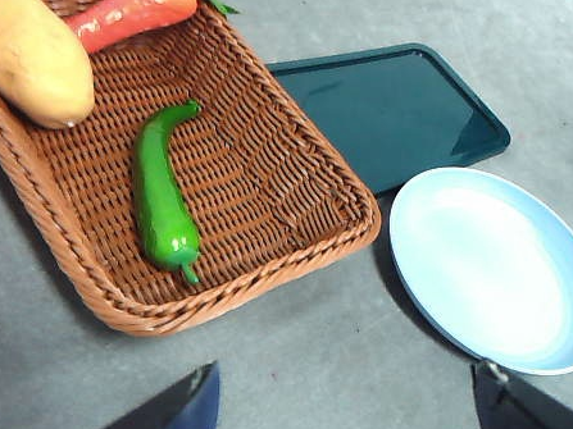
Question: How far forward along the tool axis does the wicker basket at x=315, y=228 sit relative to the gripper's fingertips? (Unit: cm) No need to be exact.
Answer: 29

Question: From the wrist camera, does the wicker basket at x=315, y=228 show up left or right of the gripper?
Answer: left

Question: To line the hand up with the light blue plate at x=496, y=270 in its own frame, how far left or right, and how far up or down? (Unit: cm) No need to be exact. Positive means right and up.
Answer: [12, -11]

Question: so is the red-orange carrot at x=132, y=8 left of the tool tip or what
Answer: Yes.

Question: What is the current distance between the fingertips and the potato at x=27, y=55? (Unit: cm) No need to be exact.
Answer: 33

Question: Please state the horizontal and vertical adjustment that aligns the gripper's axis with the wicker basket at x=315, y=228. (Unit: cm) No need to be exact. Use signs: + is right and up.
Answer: [-2, -5]

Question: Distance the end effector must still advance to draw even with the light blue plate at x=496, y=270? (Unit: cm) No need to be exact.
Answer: 36

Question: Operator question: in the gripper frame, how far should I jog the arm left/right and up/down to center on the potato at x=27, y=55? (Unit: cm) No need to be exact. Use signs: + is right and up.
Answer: [-19, 6]

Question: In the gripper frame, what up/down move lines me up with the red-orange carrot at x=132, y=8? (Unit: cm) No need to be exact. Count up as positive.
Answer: 9

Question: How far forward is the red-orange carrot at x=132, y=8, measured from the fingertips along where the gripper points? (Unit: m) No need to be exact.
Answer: 0.35

